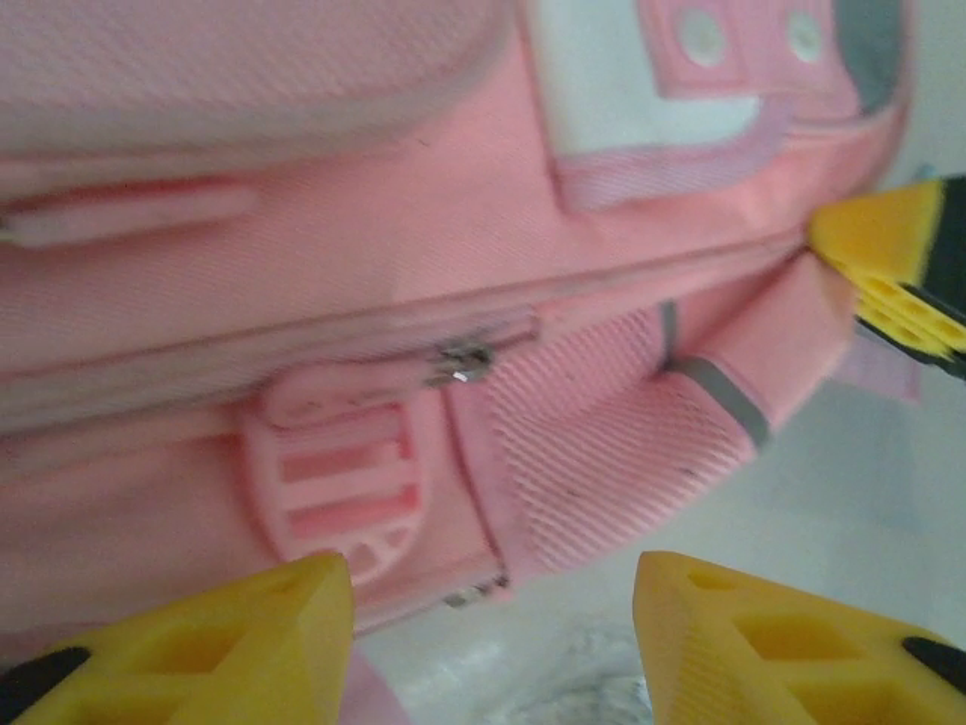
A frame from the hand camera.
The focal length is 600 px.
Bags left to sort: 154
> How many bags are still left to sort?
154 bags
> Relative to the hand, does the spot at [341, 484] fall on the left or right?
left
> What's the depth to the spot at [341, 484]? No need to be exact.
~4 in
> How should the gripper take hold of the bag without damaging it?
Grip a sturdy fabric part firmly and avoid pulling on the mesh or the zip pulls.
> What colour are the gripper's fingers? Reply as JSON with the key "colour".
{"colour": "yellow"}
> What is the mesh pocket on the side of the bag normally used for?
Holding a water bottle or small items
